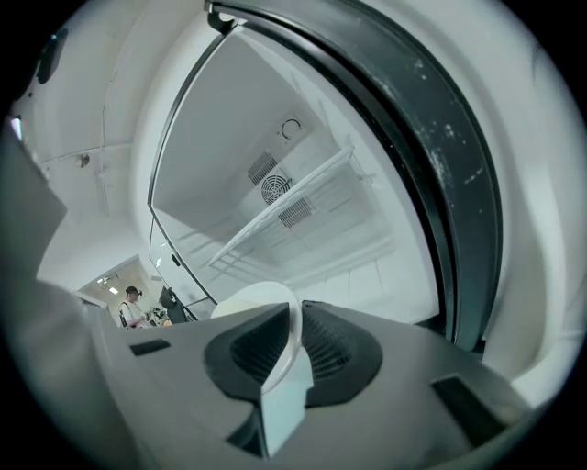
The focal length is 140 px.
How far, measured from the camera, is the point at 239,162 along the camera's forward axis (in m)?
0.327

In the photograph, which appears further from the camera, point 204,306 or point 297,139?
point 204,306

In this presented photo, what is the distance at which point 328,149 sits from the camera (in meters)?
0.257

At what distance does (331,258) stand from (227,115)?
383 mm

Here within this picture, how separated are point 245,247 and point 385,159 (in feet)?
1.279

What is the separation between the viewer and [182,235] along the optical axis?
10.54 inches

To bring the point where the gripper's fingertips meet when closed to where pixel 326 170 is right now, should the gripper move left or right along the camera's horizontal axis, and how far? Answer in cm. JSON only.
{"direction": "right", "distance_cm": 4.0}

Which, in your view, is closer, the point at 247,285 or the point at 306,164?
the point at 306,164

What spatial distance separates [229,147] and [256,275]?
33.1 centimetres

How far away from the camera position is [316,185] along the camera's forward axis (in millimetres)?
301

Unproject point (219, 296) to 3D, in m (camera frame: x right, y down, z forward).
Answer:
(-0.169, 0.145, 0.277)

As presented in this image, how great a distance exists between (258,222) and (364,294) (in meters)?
0.214

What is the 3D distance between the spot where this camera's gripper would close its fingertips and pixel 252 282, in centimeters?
28.7

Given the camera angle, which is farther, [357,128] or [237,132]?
[237,132]

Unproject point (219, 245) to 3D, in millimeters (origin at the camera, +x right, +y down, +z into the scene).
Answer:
(-193, 32, 333)

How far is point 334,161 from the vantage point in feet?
0.424

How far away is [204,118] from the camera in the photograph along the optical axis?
0.156 m

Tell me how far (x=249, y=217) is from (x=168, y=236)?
21.8 centimetres

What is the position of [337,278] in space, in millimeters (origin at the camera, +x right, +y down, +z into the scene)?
(99, 104, 303)

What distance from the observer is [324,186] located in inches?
11.66

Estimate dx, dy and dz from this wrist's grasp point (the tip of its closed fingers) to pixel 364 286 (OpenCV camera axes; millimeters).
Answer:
(137, 46, 125)

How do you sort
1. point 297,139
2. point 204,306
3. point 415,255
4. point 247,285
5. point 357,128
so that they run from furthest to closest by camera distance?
point 204,306
point 247,285
point 297,139
point 415,255
point 357,128

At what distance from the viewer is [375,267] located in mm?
252

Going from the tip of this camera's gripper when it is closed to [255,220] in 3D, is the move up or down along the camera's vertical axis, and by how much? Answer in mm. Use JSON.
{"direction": "up", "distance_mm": 70}

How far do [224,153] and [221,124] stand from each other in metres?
0.079

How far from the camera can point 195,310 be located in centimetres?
216.7

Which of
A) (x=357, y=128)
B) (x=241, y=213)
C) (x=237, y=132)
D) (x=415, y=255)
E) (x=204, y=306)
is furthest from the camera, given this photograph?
(x=204, y=306)
